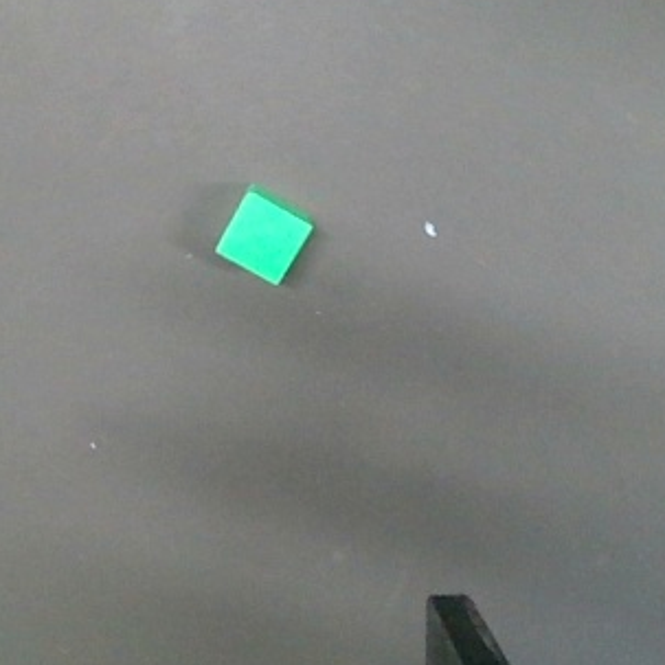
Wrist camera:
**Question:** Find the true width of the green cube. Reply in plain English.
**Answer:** 3.7 cm, roughly.

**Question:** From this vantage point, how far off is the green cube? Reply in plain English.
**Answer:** Depth: 44.1 cm.

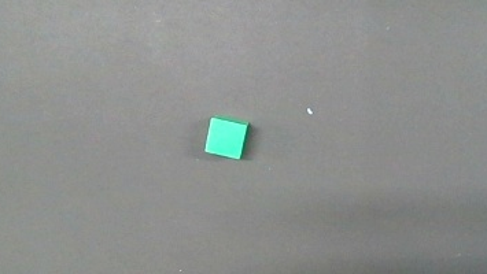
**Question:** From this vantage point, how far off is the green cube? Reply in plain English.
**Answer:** Depth: 54.0 cm.

